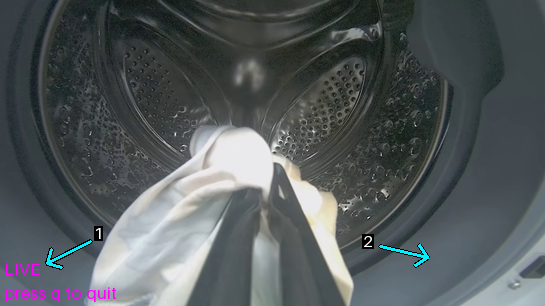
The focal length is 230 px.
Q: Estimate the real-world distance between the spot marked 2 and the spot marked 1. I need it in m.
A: ~0.278 metres
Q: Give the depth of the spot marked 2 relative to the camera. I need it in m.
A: 0.171 metres from the camera.
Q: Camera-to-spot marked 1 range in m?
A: About 0.168 metres.
